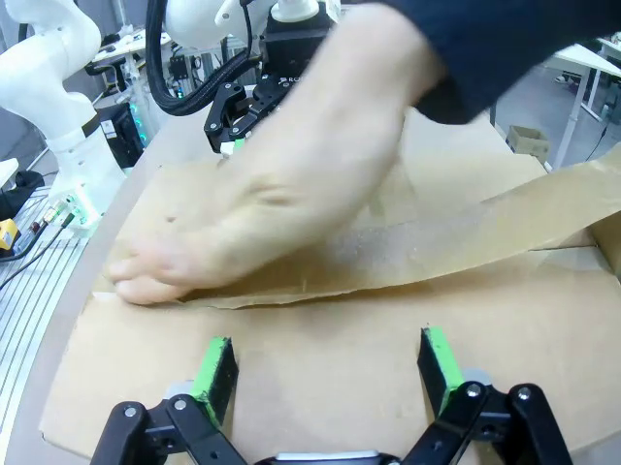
Estimate the distance that separates the surface at x=535, y=394 and the surface at x=446, y=136.
48.4cm

what is distance of the surface at x=543, y=104 to the camera
256.8cm

Checking: how far is the surface at x=6, y=207 from the surface at x=81, y=41?
64.1cm

hey which is further back, the surface at x=81, y=41 or the surface at x=378, y=399
The surface at x=81, y=41

Range to the surface at x=535, y=394?
8.3cm

Tell me whether the surface at x=6, y=207 is closer to the camera than the surface at x=49, y=142. Yes or no?
No

What is the depth value of the surface at x=446, y=136?
49.8cm

